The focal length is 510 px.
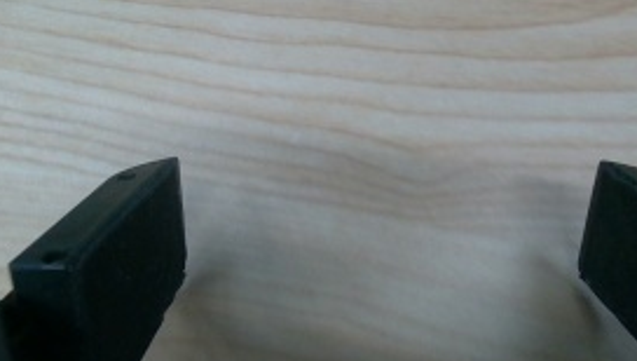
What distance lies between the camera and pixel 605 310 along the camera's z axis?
108 mm

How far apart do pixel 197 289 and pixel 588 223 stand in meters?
0.079

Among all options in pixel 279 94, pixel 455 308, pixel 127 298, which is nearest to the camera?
pixel 127 298

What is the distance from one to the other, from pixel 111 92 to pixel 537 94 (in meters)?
0.109

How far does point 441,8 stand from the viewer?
0.142 m

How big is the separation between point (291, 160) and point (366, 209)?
21mm

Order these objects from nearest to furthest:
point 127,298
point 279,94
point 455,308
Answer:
point 127,298
point 455,308
point 279,94

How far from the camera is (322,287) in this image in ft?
0.364

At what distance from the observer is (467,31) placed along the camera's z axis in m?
0.138

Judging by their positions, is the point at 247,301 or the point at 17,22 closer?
the point at 247,301

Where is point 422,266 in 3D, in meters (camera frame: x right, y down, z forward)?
(0.023, 0.019, 0.112)

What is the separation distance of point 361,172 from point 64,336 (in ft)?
0.238

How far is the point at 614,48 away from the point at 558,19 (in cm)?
1.7

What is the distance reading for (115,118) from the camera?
0.419 ft

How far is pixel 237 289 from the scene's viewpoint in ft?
0.364

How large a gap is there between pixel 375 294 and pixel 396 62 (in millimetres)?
61

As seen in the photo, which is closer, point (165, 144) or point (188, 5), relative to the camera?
point (165, 144)

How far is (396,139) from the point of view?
123mm

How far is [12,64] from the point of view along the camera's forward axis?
5.38 inches

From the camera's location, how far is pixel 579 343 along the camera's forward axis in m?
0.105

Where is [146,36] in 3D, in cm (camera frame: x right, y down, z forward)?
(-4.7, -4.0, 14.0)

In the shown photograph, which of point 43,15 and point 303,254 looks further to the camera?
point 43,15

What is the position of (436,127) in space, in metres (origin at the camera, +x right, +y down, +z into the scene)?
(0.029, -0.013, 0.124)
